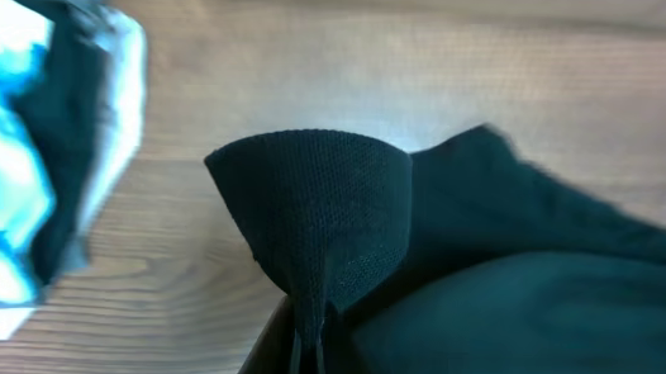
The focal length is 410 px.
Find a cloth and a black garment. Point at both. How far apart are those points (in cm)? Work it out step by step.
Cloth: pixel (494, 211), depth ≈ 33.9 cm
Black garment: pixel (56, 108), depth ≈ 26.9 cm
Difference in the image plane ≈ 32.9 cm
Depth difference = 33.9 − 26.9 = 7.0 cm
Distance = √(difference in the image plane² + depth difference²) = √(32.9² + 7.0²) = 33.6 cm
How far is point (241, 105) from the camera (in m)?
0.38
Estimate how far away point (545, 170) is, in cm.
39.3
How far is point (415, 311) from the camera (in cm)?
32.1
